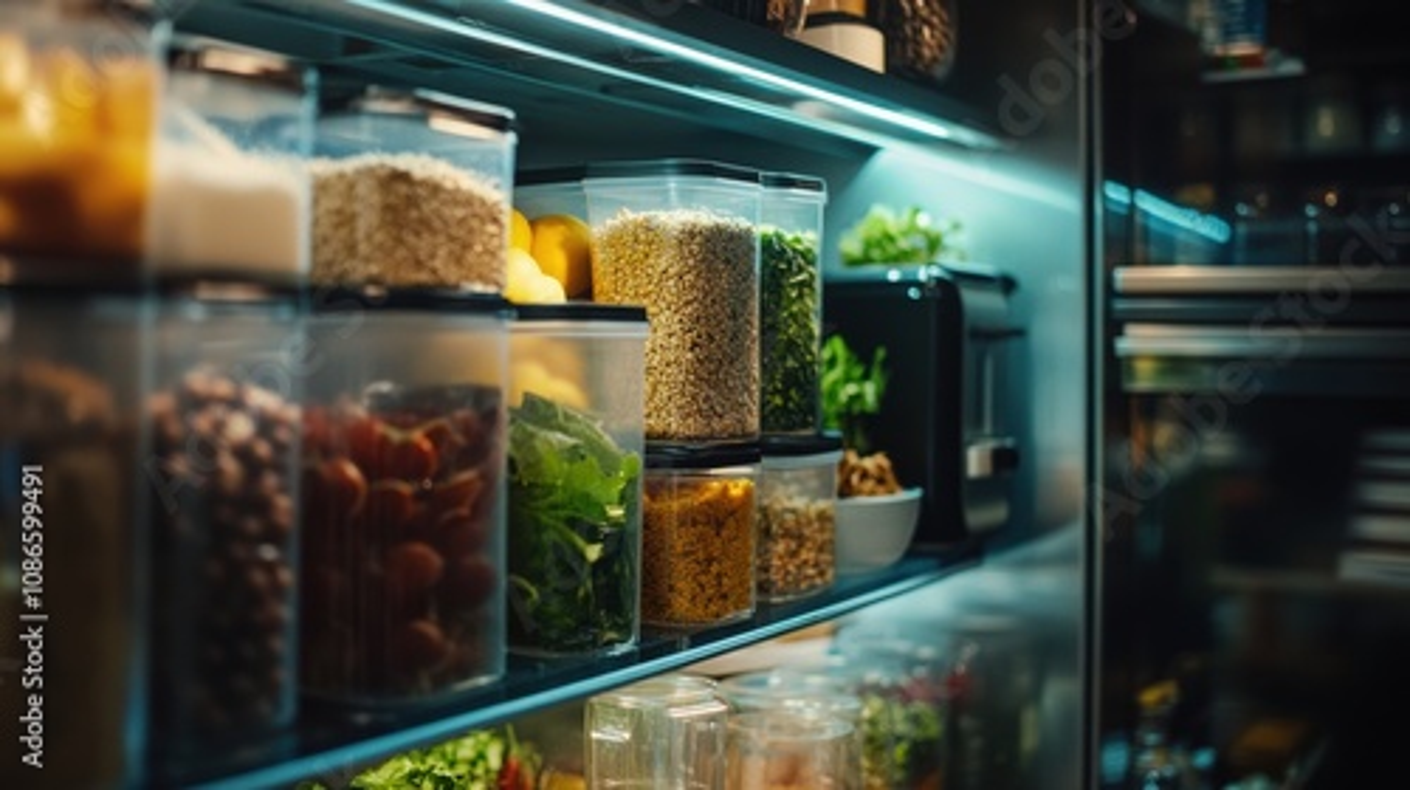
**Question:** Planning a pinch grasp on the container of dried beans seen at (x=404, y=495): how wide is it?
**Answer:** The span of the container of dried beans seen at (x=404, y=495) from edge to edge is 9.0 cm.

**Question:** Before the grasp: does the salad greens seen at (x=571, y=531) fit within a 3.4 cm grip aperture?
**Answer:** Nope.

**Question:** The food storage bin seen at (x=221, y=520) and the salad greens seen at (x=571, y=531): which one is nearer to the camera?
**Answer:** Of the food storage bin seen at (x=221, y=520) and the salad greens seen at (x=571, y=531), the shallower in depth is the food storage bin.

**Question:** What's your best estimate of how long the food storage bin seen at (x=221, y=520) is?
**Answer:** The length of the food storage bin seen at (x=221, y=520) is about 19.9 cm.

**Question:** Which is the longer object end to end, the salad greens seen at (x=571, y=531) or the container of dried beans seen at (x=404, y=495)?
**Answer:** Of the salad greens seen at (x=571, y=531) and the container of dried beans seen at (x=404, y=495), the one you would call bigger is the container of dried beans.

